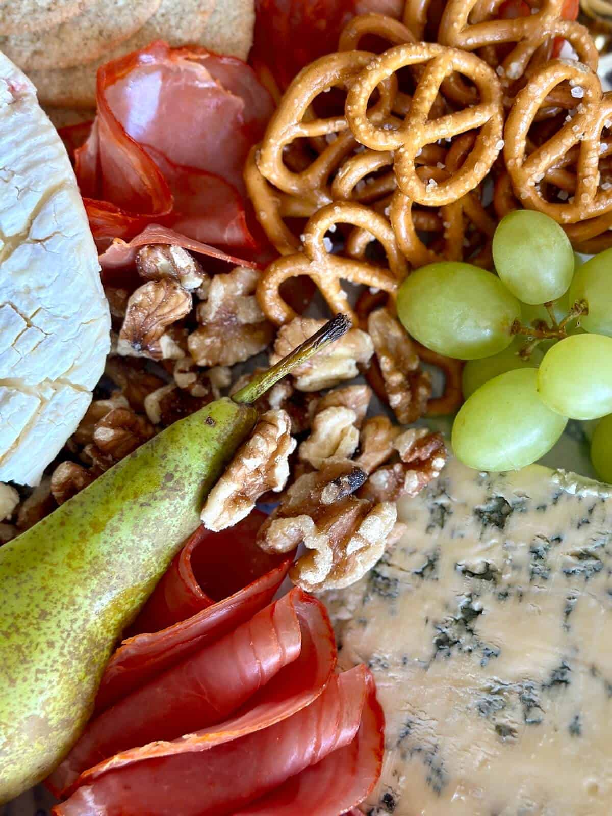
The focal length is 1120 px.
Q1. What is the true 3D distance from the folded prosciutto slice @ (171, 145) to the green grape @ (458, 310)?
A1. 0.083 m.

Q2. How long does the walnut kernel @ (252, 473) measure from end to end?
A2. 0.030 m.

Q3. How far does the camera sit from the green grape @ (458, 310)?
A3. 0.255 m.

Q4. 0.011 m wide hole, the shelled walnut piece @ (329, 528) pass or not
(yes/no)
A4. No.

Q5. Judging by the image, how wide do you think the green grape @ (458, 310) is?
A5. 0.021 m.

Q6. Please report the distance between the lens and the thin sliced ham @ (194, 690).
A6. 0.252 m.

